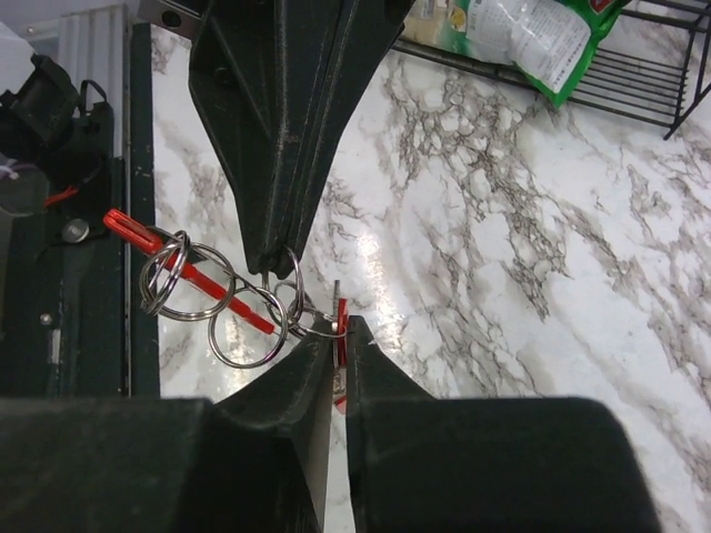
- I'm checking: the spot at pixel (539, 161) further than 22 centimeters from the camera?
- yes
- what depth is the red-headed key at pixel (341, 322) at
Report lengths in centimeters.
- 13.7 centimeters
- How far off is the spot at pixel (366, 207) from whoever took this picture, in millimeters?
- 484 millimeters
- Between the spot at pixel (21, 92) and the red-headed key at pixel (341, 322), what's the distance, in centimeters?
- 42.7 centimeters
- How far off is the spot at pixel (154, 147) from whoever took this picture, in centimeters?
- 53.4 centimeters
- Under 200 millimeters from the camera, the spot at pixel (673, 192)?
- no
